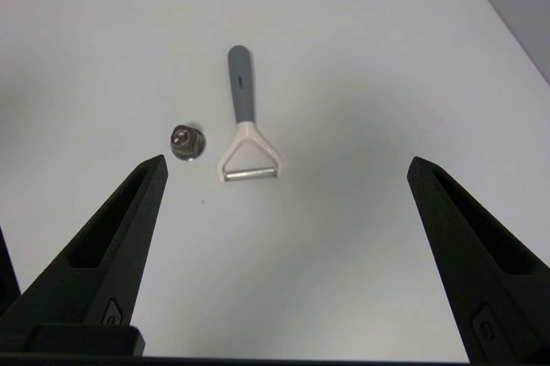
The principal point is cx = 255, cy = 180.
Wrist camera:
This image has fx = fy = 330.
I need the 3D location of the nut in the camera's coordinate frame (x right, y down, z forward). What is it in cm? [-7.5, -4.5, 36.7]
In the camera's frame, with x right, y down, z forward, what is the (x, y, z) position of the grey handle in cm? [-1.8, -15.4, 40.2]
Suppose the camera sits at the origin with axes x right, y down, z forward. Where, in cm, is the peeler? [-0.8, -5.3, 38.8]
